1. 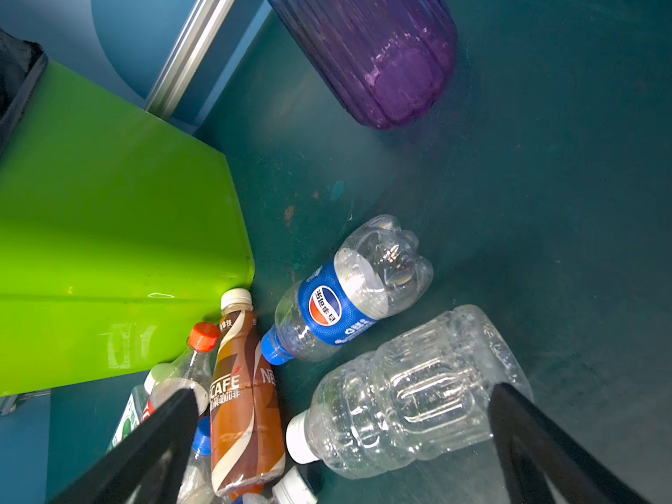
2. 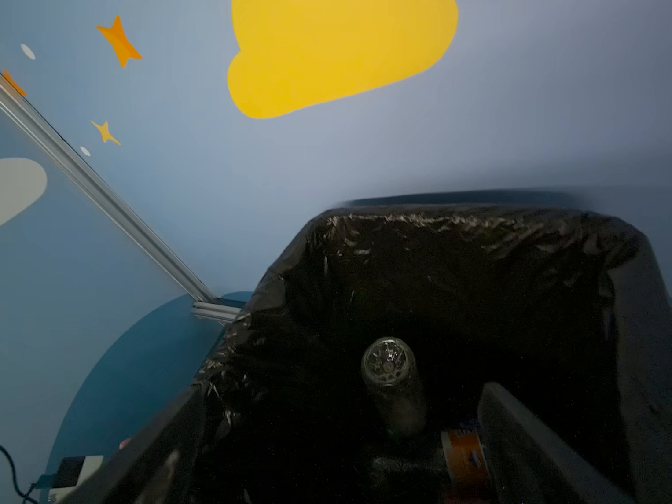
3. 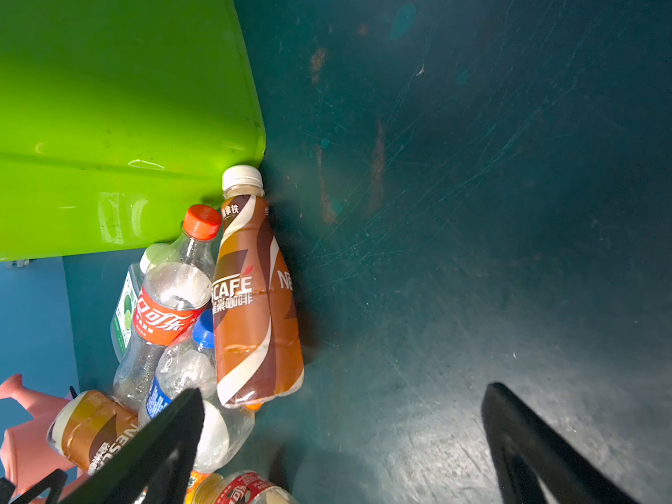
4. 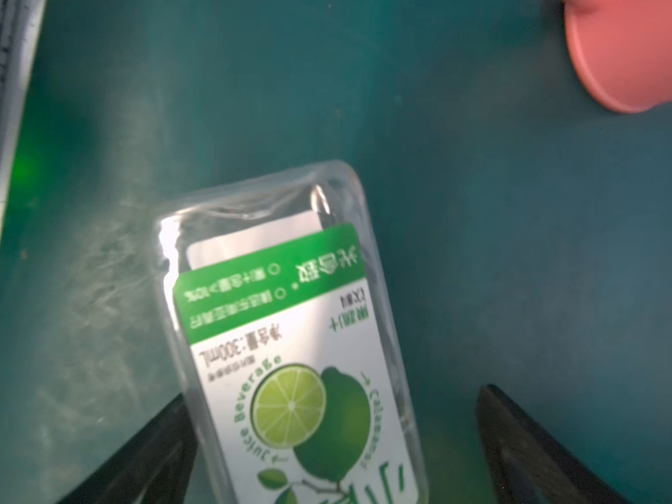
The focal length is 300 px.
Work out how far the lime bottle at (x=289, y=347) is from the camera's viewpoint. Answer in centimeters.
8.7
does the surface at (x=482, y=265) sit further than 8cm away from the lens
Yes.
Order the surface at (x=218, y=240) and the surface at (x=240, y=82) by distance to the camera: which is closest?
surface at (x=218, y=240)
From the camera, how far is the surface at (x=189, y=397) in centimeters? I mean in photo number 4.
8.7
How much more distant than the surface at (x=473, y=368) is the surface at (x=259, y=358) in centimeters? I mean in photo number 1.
13.6
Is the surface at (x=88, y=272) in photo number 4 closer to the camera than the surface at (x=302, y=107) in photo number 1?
Yes.
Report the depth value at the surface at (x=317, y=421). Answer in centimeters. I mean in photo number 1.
19.4
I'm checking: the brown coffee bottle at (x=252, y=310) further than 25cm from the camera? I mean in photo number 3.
No.
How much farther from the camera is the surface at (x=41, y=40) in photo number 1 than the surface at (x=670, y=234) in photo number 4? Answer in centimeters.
15.3
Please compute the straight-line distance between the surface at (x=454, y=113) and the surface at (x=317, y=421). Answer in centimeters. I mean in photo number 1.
23.1
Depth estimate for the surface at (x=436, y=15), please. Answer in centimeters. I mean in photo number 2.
21.9
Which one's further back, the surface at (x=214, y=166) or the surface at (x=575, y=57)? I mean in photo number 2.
surface at (x=214, y=166)
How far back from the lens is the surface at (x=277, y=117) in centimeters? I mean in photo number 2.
34.3
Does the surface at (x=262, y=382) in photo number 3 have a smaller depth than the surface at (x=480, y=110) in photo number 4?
No.
